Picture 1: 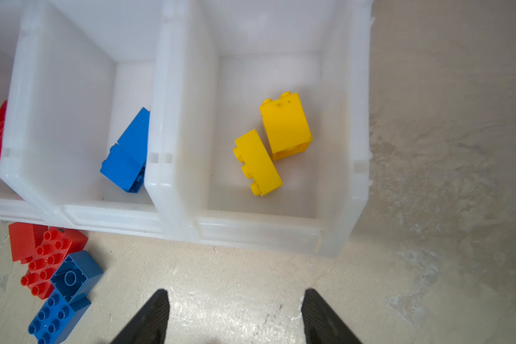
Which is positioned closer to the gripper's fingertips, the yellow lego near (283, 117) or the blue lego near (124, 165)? the yellow lego
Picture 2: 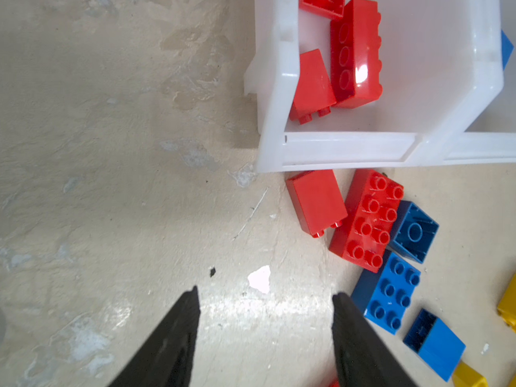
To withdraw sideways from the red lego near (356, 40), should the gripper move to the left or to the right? left
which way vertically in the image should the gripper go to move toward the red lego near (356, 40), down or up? up
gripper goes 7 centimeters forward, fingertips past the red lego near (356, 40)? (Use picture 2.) no
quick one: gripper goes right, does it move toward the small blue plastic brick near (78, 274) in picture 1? no
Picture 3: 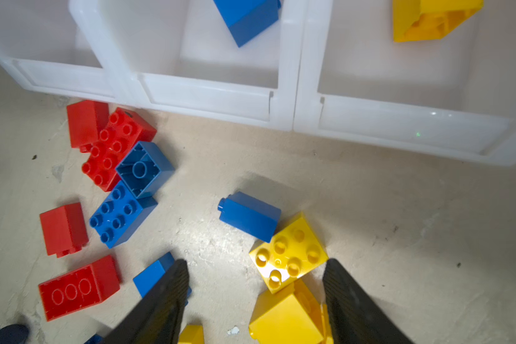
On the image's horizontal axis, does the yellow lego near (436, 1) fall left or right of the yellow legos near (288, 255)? right
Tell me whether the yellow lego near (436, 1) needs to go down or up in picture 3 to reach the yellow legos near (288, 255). down
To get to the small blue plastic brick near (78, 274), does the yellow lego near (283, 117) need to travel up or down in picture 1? down
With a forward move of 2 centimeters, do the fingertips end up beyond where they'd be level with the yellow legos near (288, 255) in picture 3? no
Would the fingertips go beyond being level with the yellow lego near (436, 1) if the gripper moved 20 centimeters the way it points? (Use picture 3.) yes
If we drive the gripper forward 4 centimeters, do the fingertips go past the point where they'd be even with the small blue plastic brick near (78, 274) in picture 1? no
